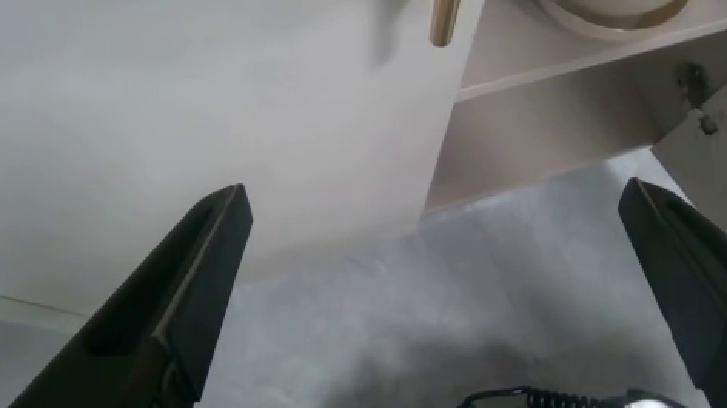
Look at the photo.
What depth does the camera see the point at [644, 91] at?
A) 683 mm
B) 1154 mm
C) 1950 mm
A
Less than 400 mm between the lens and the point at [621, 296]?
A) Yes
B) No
B
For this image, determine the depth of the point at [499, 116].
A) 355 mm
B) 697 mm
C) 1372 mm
B
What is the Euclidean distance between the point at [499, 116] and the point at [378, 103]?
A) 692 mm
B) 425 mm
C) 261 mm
B
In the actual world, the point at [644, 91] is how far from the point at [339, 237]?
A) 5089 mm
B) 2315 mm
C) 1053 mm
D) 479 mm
D
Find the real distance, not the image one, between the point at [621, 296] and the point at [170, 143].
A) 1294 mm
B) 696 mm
B
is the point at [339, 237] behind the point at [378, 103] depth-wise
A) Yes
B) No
A
